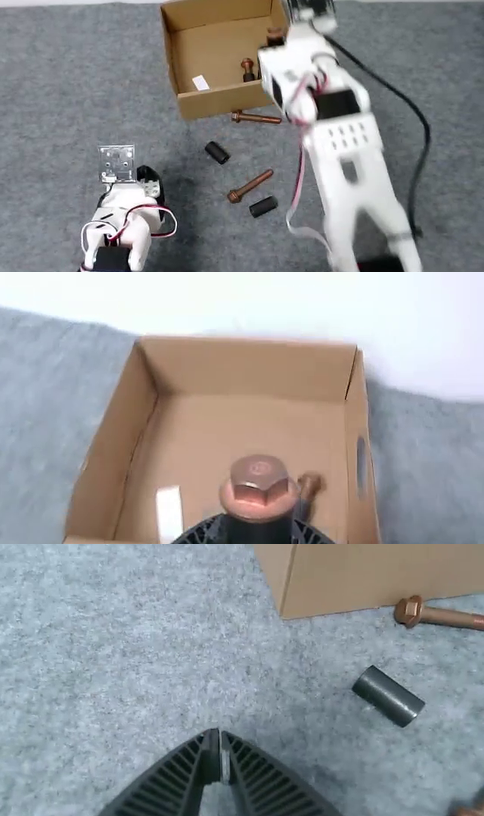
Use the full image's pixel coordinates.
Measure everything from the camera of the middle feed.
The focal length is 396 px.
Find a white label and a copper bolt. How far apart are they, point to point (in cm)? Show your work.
White label: pixel (170, 508), depth ≈ 31.9 cm
Copper bolt: pixel (260, 488), depth ≈ 10.4 cm
Difference in the image plane ≈ 9.0 cm
Depth difference = 31.9 − 10.4 = 21.5 cm
Distance = √(difference in the image plane² + depth difference²) = √(9.0² + 21.5²) = 23.3 cm
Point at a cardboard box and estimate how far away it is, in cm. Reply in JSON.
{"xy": [246, 367], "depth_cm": 35.4}
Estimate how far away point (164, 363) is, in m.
0.354
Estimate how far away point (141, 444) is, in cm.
34.8
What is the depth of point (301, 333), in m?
0.383
